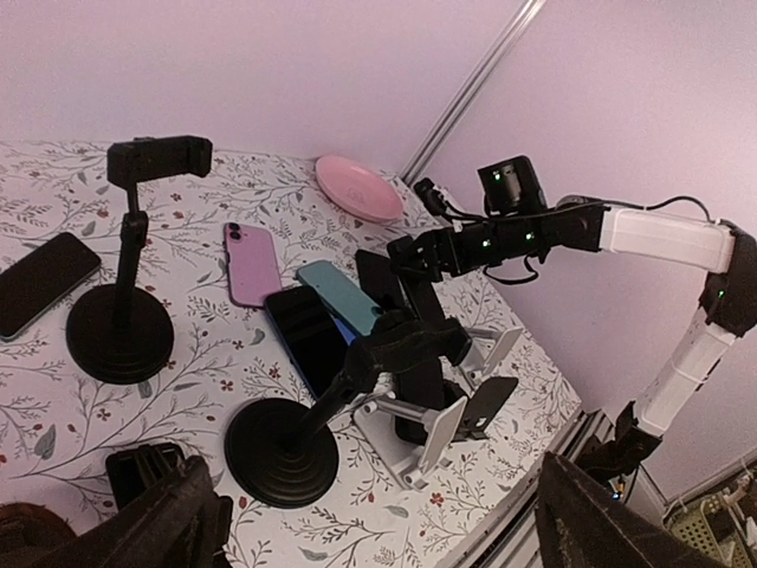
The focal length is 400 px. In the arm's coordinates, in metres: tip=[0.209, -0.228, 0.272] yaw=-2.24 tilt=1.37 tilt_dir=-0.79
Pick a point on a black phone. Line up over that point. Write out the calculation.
Black phone: pixel (314, 342)
Spot straight below the gripper: below the picture
Offset right in the picture ≈ 0.068 m
Offset up in the picture ≈ 0.269 m
Picture right, in the arm's axes = (cos(yaw), sin(yaw)) = (cos(-2.24), sin(-2.24)) = (-0.620, -0.784)
Picture up, in the arm's axes = (-sin(yaw), cos(yaw)) = (0.784, -0.620)
Move = offset right × picture right + offset up × picture up = 0.068 × (-0.620, -0.784) + 0.269 × (0.784, -0.620) = (0.169, -0.220) m
Goal = tip + move = (0.209, -0.228) + (0.169, -0.220) = (0.378, -0.448) m
Length of the move = √(0.169² + (-0.220)²) = 0.277 m
Already lined up (within 0.02 m)? 0.277 ≥ 0.02, so no
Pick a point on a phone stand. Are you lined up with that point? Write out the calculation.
Phone stand: pixel (120, 328)
Spot straight below the gripper: below the picture
Offset right in the picture ≈ -0.130 m
Offset up in the picture ≈ 0.184 m
Picture right, in the arm's axes = (cos(yaw), sin(yaw)) = (cos(-2.24), sin(-2.24)) = (-0.620, -0.784)
Picture up, in the arm's axes = (-sin(yaw), cos(yaw)) = (0.784, -0.620)
Move = offset right × picture right + offset up × picture up = -0.130 × (-0.620, -0.784) + 0.184 × (0.784, -0.620) = (0.225, -0.012) m
Goal = tip + move = (0.209, -0.228) + (0.225, -0.012) = (0.434, -0.240) m
Length of the move = √(0.225² + (-0.012)²) = 0.225 m
Lined up (within 0.02 m)? 0.225 ≥ 0.02, so no
